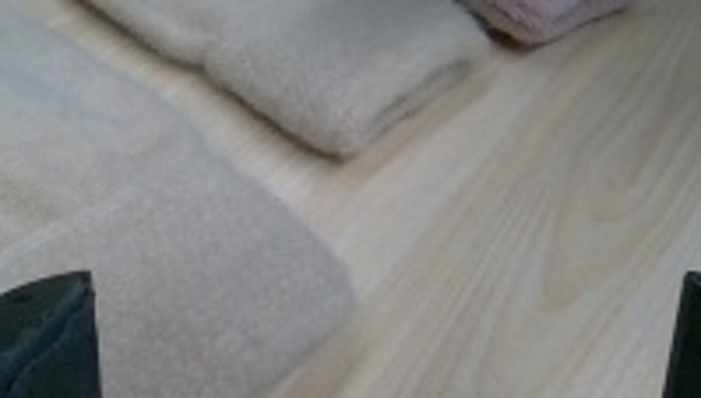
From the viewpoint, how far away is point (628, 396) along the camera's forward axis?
0.583 ft

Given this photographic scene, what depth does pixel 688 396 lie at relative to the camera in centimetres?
9.3

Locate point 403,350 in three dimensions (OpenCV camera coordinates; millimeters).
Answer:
(12, 35, 173)

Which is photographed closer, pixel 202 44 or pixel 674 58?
pixel 202 44

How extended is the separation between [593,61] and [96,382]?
0.22 metres

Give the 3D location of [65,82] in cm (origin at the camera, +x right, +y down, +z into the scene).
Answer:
(-7.0, -2.8, 18.7)

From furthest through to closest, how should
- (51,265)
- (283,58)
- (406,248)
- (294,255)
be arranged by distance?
(283,58), (406,248), (294,255), (51,265)

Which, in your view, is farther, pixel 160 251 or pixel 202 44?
pixel 202 44

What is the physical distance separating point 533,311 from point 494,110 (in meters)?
0.07

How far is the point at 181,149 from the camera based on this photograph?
0.18 m

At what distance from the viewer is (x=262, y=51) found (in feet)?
0.72

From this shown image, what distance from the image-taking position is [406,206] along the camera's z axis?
0.668 feet

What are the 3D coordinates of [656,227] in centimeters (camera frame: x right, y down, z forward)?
(8.6, 0.8, 21.9)

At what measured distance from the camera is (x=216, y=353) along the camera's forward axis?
14.1 centimetres

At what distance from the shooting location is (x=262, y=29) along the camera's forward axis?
22.6 cm

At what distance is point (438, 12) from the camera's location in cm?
24.5

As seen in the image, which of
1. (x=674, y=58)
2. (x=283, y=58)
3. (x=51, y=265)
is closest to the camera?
(x=51, y=265)

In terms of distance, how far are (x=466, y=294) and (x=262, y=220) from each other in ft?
0.18

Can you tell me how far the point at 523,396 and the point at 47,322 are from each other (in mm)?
121

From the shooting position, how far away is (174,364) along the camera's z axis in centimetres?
13.7

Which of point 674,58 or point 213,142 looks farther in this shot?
point 674,58

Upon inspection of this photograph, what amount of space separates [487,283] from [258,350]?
0.07m

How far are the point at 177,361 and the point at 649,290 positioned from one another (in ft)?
0.42
